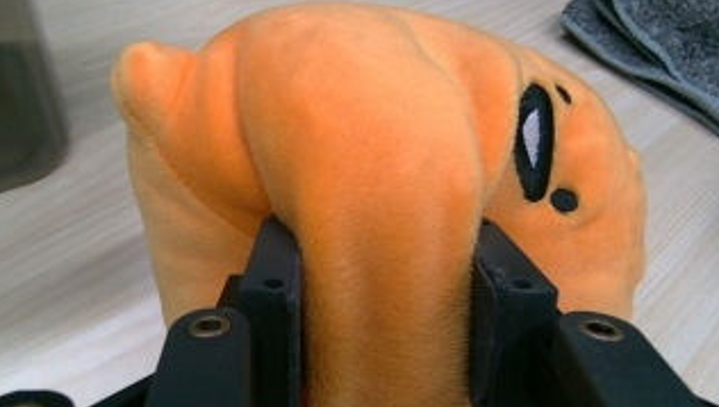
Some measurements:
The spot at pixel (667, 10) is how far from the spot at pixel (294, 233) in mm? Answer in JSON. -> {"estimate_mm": 365}
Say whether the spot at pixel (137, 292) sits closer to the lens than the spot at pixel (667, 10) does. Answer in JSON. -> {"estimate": true}
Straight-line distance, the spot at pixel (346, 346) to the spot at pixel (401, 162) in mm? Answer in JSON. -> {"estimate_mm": 32}
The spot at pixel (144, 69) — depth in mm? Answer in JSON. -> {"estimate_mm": 100}
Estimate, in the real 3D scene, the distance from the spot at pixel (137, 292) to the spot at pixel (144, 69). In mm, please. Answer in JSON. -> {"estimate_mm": 127}
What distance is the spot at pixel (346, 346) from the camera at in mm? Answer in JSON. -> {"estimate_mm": 82}
